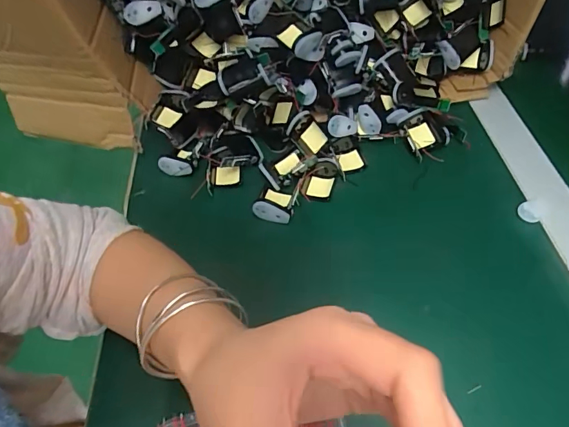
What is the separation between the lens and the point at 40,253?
0.899 ft

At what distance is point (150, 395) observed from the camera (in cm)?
33.3

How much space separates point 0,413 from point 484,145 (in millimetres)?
484

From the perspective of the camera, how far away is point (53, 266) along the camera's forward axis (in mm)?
281

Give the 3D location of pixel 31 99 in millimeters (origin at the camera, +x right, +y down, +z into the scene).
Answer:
(-277, -127, 517)

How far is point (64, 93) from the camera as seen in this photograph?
0.481 metres

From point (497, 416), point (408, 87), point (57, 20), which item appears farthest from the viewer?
point (408, 87)

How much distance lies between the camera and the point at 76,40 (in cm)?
39.9

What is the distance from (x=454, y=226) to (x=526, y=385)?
0.506 ft

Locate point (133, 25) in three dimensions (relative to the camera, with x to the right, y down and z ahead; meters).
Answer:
(-0.146, -0.185, 0.448)

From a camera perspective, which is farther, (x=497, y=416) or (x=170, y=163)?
(x=170, y=163)

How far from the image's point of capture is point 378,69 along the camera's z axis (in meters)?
0.462

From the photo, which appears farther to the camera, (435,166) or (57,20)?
(435,166)

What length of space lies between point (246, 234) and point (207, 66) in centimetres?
20.4

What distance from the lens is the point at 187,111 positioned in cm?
45.8

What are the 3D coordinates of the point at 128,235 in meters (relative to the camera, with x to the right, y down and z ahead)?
(-0.105, 0.016, 0.307)

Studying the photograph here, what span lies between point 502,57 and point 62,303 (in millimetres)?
494

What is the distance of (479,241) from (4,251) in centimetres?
36.1

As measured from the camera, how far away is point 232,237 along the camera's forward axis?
44.3cm

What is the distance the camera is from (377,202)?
0.426 metres

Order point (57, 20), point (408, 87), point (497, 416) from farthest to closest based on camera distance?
1. point (408, 87)
2. point (57, 20)
3. point (497, 416)

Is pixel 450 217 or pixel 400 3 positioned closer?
pixel 450 217

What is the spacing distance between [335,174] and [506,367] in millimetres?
238
